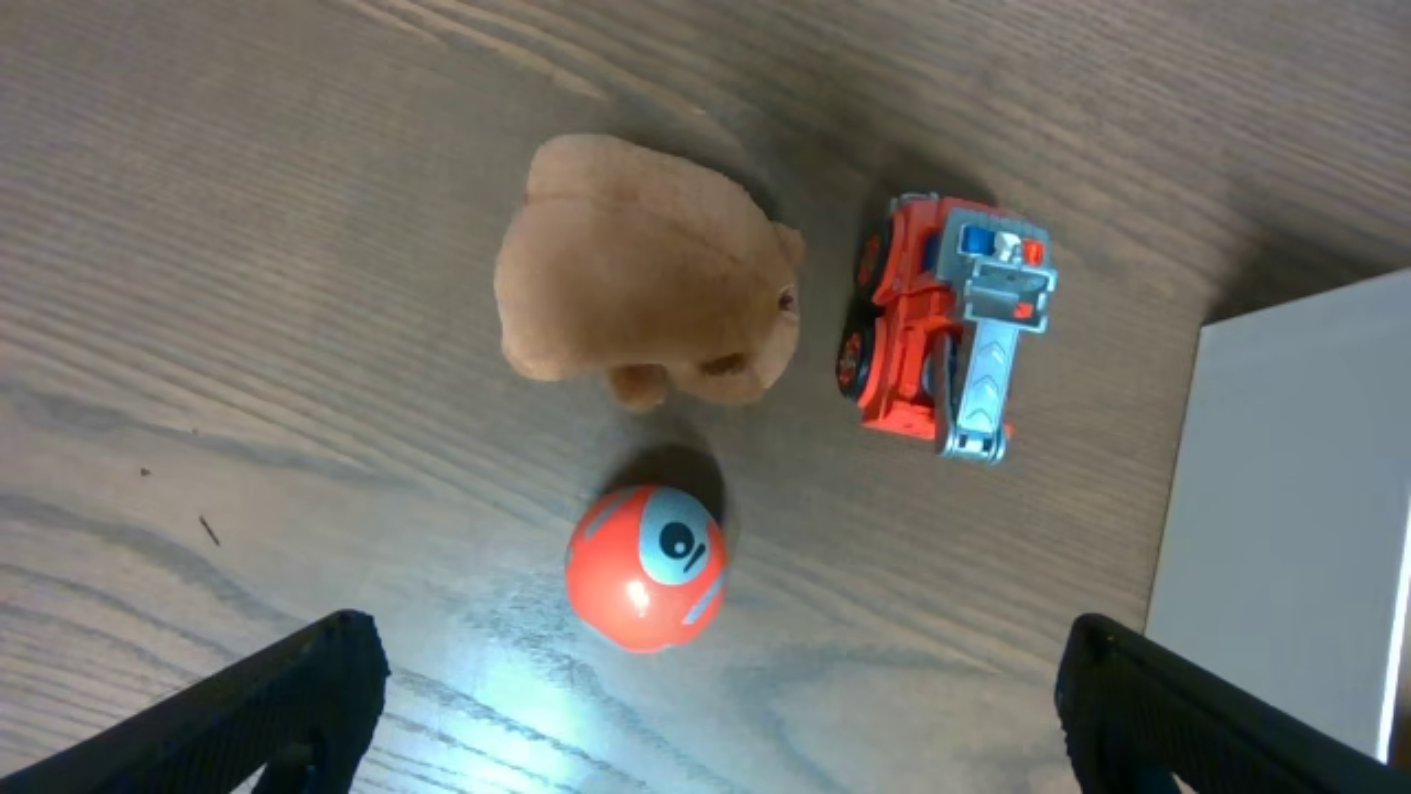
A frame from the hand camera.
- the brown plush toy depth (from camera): 214 mm
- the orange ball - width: 55 mm
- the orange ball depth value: 235 mm
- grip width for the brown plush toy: 101 mm
